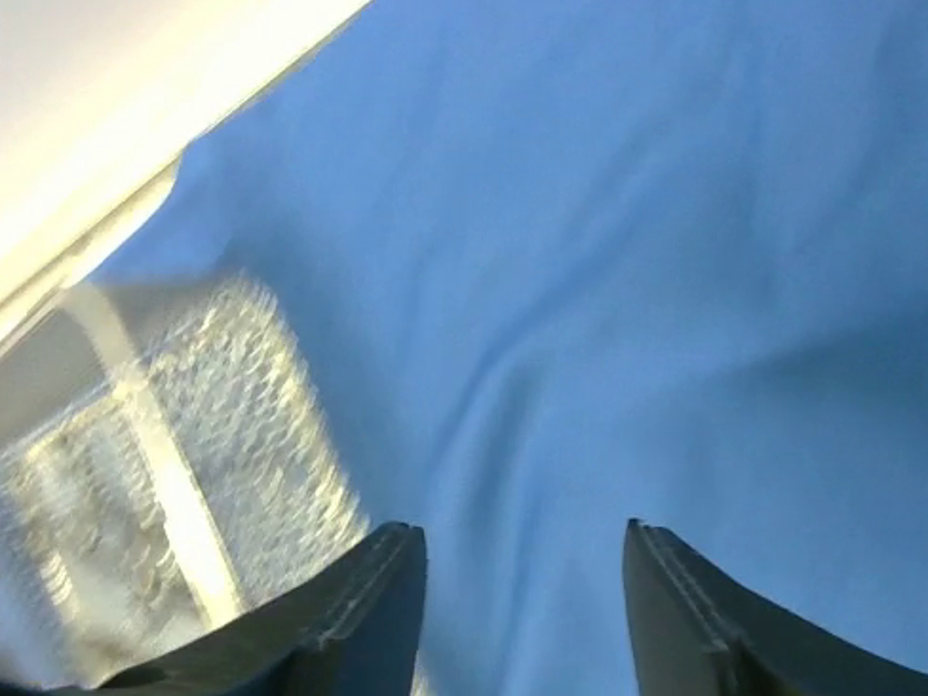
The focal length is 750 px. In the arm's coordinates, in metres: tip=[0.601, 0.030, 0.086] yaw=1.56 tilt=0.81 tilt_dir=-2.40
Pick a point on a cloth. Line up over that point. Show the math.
Cloth: at (754, 267)
Spot straight below the gripper: (662, 442)
Offset right in the picture ~ 0.021 m
Offset up in the picture ~ 0.048 m
Picture right, in the arm's axes = (cos(yaw), sin(yaw)) = (cos(1.56), sin(1.56)) = (0.011, 1.000)
Picture up, in the arm's axes = (-sin(yaw), cos(yaw)) = (-1.000, 0.011)
Move = offset right * picture right + offset up * picture up = 0.021 * (0.011, 1.000) + 0.048 * (-1.000, 0.011) = (-0.048, 0.022) m
Target = tip + move = (0.601, 0.030) + (-0.048, 0.022) = (0.553, 0.052) m
Distance to move = sqrt((-0.048)**2 + 0.022**2) = 0.053 m
Lined up to begin with (within 0.02 m)? 0.053 >= 0.02, so no
